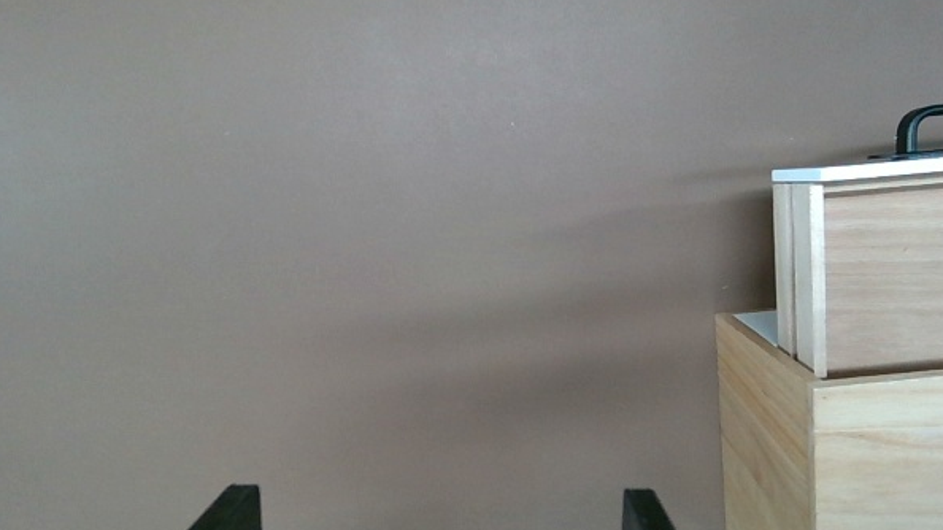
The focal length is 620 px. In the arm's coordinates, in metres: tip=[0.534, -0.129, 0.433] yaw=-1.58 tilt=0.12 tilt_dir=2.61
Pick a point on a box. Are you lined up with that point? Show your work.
Box: pixel (878, 238)
Going straight down, the gripper lands at: (500, 242)
Offset right in the picture ≈ 0.282 m
Offset up in the picture ≈ 0.021 m
Picture right, in the arm's axes = (cos(yaw), sin(yaw)) = (cos(-1.58), sin(-1.58)) = (-0.009, -1.000)
Picture up, in the arm's axes = (-sin(yaw), cos(yaw)) = (1.000, -0.009)
Move = offset right × picture right + offset up × picture up = 0.282 × (-0.009, -1.000) + 0.021 × (1.000, -0.009) = (0.018, -0.282) m
Target = tip + move = (0.534, -0.129) + (0.018, -0.282) = (0.552, -0.411) m
Distance to move = √(0.018² + (-0.282)²) = 0.283 m
Lined up (within 0.02 m)? 0.283 ≥ 0.02, so no
